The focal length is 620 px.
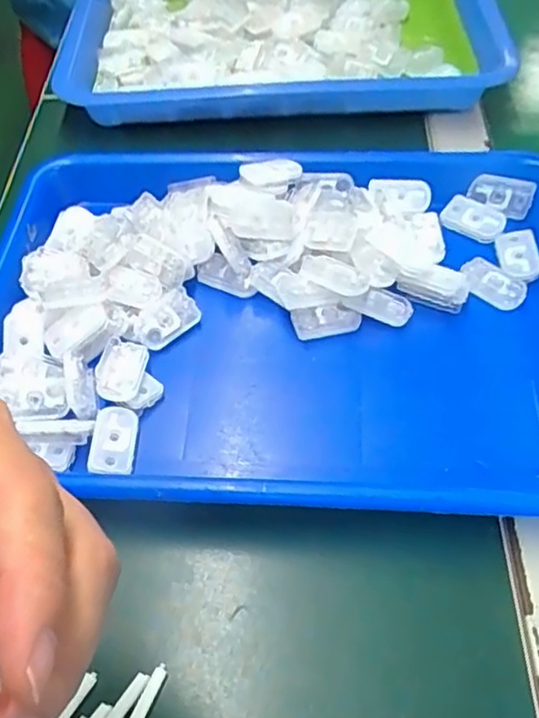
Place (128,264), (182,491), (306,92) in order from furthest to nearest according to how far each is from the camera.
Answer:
(306,92), (128,264), (182,491)

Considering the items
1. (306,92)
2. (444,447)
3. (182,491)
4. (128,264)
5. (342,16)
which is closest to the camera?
(182,491)

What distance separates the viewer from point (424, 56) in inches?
20.54

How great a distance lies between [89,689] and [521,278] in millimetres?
309

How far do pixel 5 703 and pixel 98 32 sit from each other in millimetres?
571

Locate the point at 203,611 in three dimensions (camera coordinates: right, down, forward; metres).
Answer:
(-0.029, 0.110, 0.256)

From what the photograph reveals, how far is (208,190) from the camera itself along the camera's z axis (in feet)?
1.310

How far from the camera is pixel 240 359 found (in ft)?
1.119

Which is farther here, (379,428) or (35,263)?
(35,263)

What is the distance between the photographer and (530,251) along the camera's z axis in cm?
38.0

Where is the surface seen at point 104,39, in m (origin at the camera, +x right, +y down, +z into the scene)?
(-0.136, -0.254, 0.549)

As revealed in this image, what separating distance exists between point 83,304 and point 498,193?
26.0 centimetres

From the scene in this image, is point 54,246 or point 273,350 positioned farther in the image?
point 54,246

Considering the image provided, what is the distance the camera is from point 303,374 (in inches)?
13.10

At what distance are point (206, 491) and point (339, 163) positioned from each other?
24.2 centimetres

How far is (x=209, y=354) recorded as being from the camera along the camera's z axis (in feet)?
1.133

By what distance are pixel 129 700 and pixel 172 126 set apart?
405 mm

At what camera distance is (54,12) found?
1195 millimetres

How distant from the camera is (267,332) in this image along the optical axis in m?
0.352

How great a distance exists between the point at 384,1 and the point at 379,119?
140mm

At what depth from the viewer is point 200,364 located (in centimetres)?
34.1

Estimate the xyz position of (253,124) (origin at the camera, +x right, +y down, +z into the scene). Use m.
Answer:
(-0.013, -0.166, 0.486)
